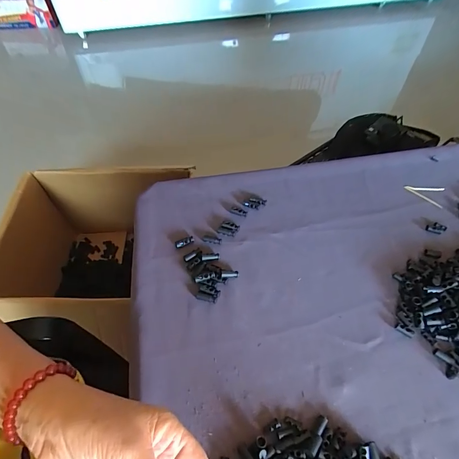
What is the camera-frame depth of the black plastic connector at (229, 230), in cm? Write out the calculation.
Edge pixels: (218, 226), (237, 231)
Actual size across the view ~ 2.6 cm
Size in the image = sqrt((237 - 218)**2 + (231 - 226)**2) = 20 px
Focal length ~ 320 px
Depth = focal length * actual size / size in the image = 320 * 2.6 / 20 = 41.6 cm
